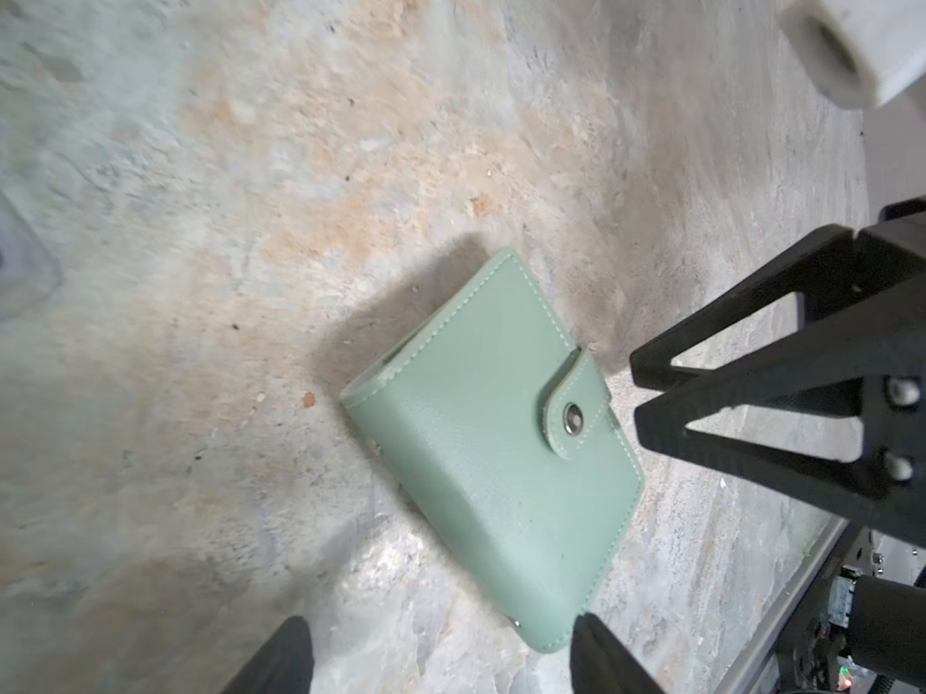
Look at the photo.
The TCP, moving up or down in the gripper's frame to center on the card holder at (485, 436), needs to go 0.022 meters up.
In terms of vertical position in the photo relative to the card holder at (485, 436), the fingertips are further down.
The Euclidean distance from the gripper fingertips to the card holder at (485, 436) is 0.051 meters.
